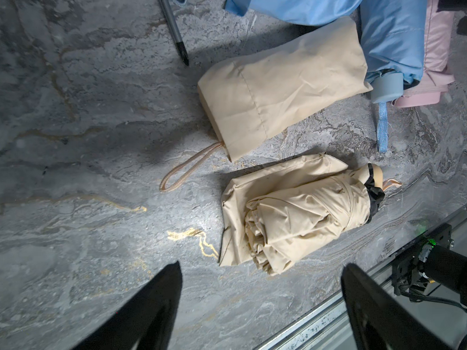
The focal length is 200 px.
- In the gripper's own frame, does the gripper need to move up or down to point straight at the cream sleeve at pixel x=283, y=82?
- Up
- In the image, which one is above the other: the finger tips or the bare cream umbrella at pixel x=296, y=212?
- The bare cream umbrella at pixel x=296, y=212
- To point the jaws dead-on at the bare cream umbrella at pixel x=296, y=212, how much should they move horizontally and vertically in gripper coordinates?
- Right: 30 mm, down: 25 mm
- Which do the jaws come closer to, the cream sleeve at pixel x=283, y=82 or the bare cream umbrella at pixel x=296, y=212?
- The bare cream umbrella
